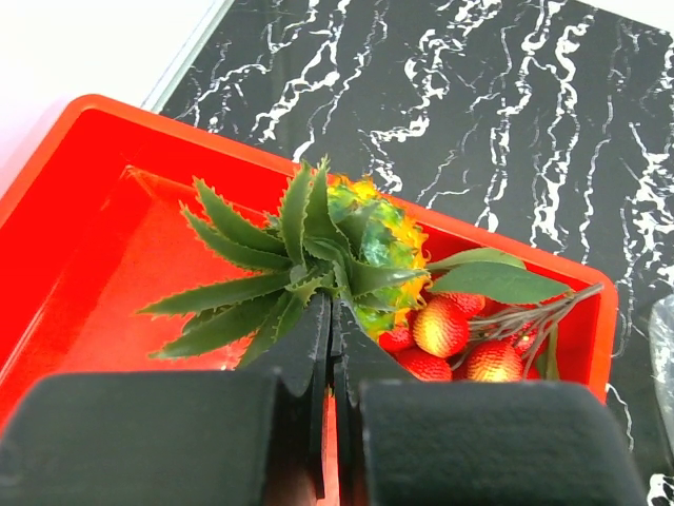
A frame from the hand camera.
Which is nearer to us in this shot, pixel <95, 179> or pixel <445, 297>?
pixel <445, 297>
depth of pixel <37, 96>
The camera is 32.2 cm from pixel <37, 96>.
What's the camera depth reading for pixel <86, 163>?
That's 32.8 cm.
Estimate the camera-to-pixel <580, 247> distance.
Somewhere near 39.1 cm.
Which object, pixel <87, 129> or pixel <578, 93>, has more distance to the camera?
The farther one is pixel <578, 93>.
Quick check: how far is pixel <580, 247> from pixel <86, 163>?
The distance is about 44.5 cm.
